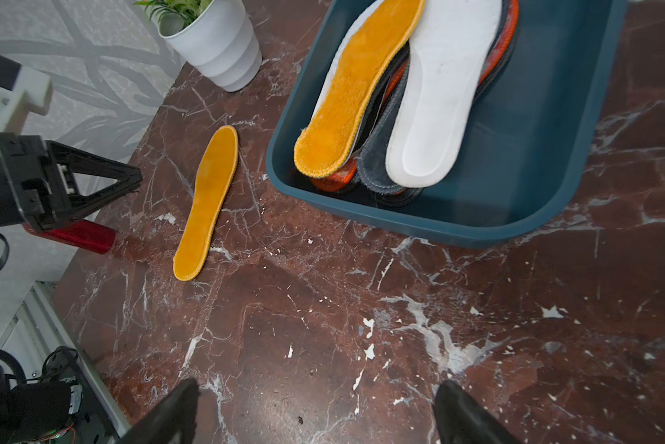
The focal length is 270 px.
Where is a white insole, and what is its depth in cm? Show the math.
Pixel: (453, 35)
Edges: (408, 78), (472, 99)
Size in the image = sqrt((472 - 408)^2 + (99 - 78)^2) = 67 px
Actual size ≈ 6.2 cm
Distance from the camera = focal length * actual size / size in the image = 270 * 6.2 / 67 = 25.0 cm
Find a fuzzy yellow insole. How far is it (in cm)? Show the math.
Pixel: (216, 169)
Edges: (180, 280), (230, 126)
Size in the image = sqrt((230 - 180)^2 + (280 - 126)^2) = 162 px
Actual size ≈ 23.5 cm
Distance from the camera = focal length * actual size / size in the image = 270 * 23.5 / 162 = 39.2 cm
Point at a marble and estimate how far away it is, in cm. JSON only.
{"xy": [329, 315], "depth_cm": 27.1}
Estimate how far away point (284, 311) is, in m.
0.294
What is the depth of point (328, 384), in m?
0.251
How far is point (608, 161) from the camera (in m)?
0.214
